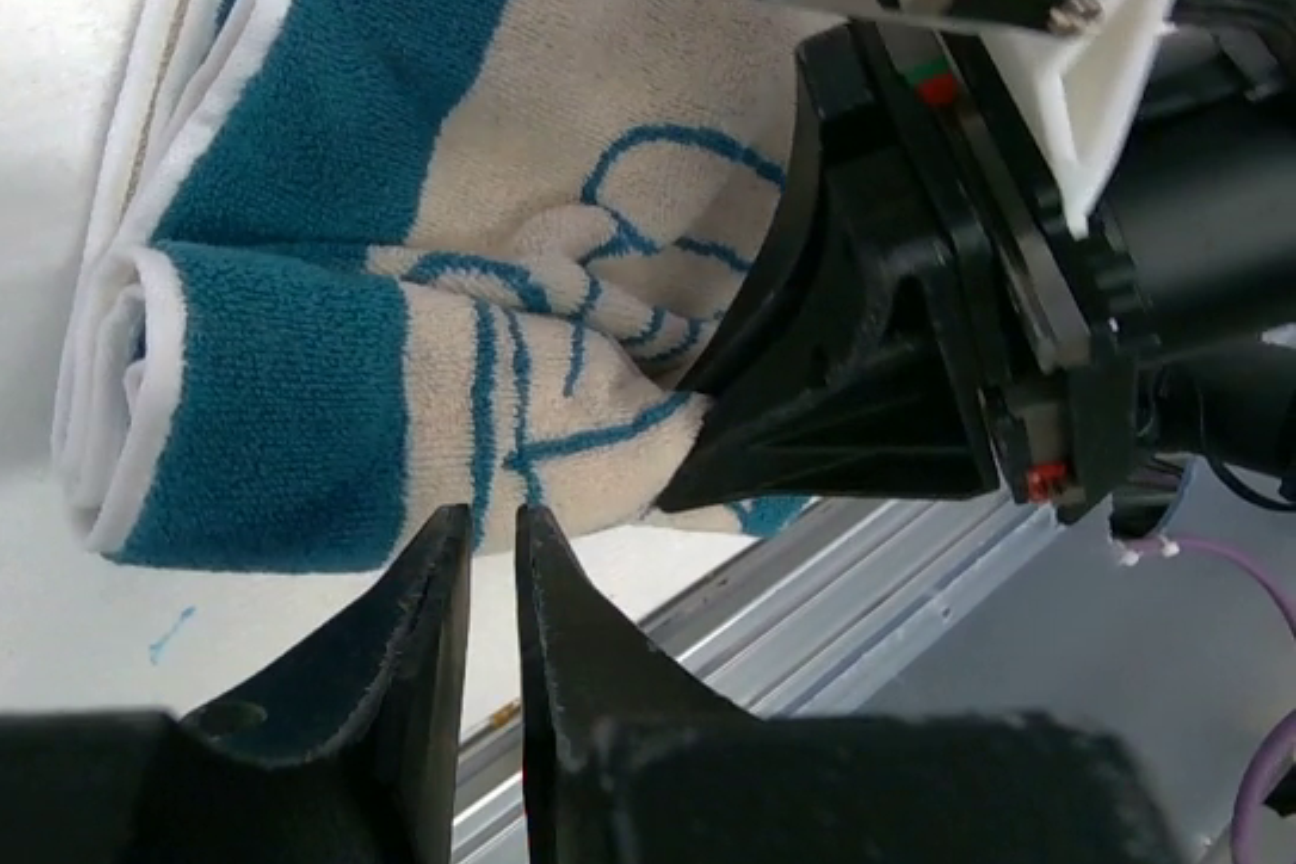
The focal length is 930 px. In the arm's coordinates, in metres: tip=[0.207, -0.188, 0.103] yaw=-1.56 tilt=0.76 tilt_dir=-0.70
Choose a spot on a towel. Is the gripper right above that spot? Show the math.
Towel: pixel (445, 153)
Going straight down, the gripper lands at: (433, 463)
Gap right in the image ~ 0.029 m
Gap up in the image ~ 0.050 m
Image right, in the arm's axes = (cos(yaw), sin(yaw)) = (cos(-1.56), sin(-1.56)) = (0.011, -1.000)
Image up, in the arm's axes = (-sin(yaw), cos(yaw)) = (1.000, 0.011)
Move = gap right * image right + gap up * image up = 0.029 * (0.011, -1.000) + 0.050 * (1.000, 0.011) = (0.050, -0.028) m
Goal = tip + move = (0.207, -0.188) + (0.050, -0.028) = (0.257, -0.216) m
Distance to move = sqrt(0.050**2 + (-0.028)**2) = 0.057 m
Lined up (within 0.02 m)? 0.057 >= 0.02, so no
